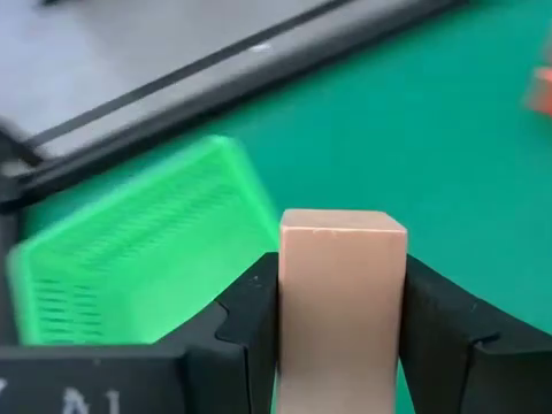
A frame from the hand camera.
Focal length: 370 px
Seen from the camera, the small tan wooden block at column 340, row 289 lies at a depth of 8.8 cm.
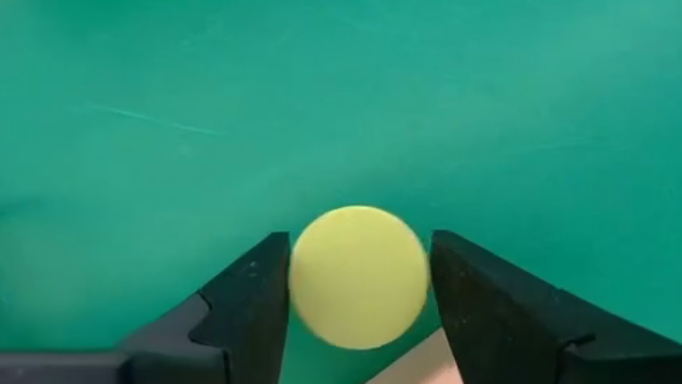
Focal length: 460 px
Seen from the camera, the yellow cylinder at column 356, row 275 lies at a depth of 10.6 cm.
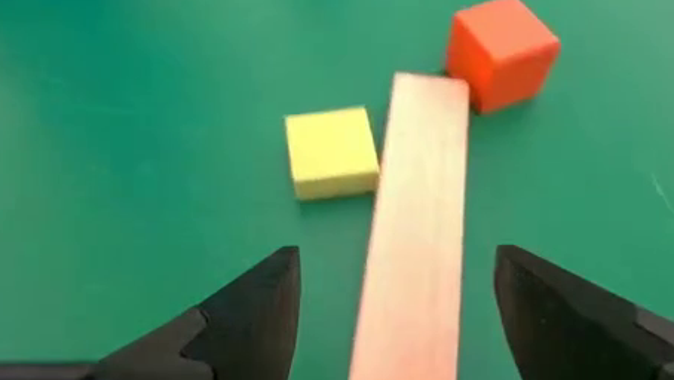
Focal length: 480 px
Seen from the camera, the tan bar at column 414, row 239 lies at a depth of 15.5 cm.
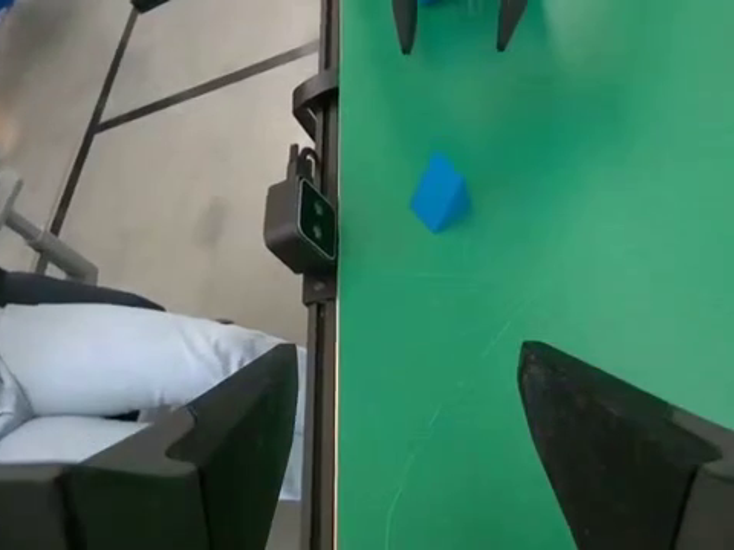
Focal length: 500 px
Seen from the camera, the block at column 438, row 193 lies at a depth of 30.6 cm.
